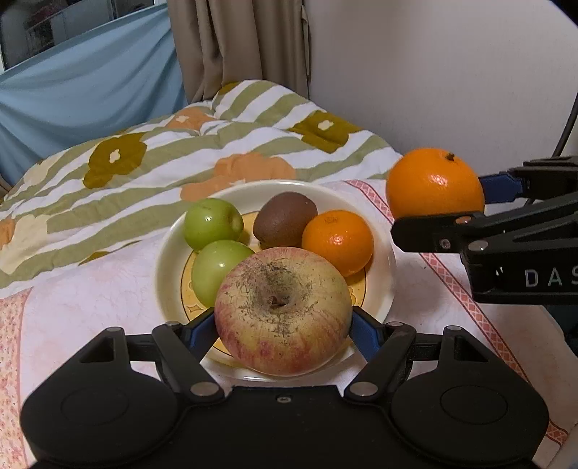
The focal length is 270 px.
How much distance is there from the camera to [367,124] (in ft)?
3.314

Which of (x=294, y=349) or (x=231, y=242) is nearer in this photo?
(x=294, y=349)

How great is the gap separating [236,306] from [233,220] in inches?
4.81

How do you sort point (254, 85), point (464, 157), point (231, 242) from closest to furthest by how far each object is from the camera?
point (231, 242) < point (464, 157) < point (254, 85)

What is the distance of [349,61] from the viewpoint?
0.901 m

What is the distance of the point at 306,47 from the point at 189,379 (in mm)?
1432

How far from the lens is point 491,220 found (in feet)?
0.254

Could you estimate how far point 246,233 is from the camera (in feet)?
0.862

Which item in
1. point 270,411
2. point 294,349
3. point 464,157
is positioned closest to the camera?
point 270,411

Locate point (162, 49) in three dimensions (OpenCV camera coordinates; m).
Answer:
(-0.595, -0.983, 0.935)

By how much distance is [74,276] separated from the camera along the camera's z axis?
0.241 m

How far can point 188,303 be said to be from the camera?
0.213 m

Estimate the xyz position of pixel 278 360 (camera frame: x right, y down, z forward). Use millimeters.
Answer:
(-2, 48, 111)

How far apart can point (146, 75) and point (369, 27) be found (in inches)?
40.99

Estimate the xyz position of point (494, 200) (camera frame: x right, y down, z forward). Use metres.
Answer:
(0.132, -0.032, 0.128)

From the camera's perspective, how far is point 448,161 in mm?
119

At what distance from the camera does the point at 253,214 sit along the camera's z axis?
27.9 centimetres

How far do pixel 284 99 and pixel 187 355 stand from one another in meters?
1.003

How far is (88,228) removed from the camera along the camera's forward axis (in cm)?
56.1

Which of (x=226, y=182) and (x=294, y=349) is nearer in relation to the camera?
(x=294, y=349)

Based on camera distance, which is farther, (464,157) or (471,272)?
(464,157)

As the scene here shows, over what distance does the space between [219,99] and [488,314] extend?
1149mm

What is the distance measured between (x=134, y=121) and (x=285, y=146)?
959mm
